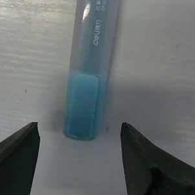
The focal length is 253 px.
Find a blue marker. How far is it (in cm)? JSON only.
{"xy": [93, 48], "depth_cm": 14.6}
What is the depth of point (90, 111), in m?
0.15
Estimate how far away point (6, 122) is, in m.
0.17
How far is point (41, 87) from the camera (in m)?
0.16
